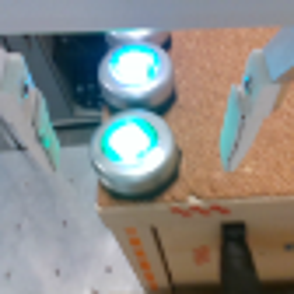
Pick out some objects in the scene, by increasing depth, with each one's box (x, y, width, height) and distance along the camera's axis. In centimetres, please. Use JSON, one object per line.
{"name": "round silver push light", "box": [91, 112, 87, 84], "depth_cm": 27.1}
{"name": "round silver push light", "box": [98, 42, 77, 66], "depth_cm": 31.4}
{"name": "cork-topped wooden box", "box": [98, 28, 196, 262], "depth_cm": 35.5}
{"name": "round silver push light", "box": [105, 28, 67, 18], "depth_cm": 36.1}

